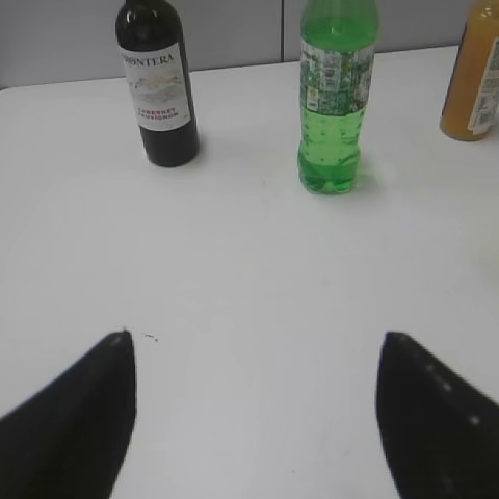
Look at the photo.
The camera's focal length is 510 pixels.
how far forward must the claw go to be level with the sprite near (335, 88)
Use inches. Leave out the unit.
12.2
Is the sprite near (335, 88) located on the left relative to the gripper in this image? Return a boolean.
False
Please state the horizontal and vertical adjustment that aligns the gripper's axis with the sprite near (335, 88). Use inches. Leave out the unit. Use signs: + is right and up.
(2.6, 1.6)
